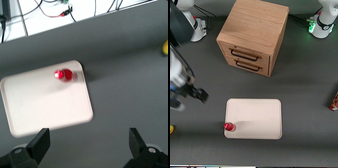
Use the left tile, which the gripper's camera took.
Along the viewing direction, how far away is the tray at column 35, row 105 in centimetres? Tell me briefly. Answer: 61.3 centimeters.
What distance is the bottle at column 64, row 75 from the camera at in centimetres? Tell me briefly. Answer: Estimated at 45.6 centimeters.
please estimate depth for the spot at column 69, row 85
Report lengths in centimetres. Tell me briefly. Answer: The depth is 59.5 centimeters.
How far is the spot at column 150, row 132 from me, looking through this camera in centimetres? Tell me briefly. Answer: The spot at column 150, row 132 sits about 55.4 centimeters away.
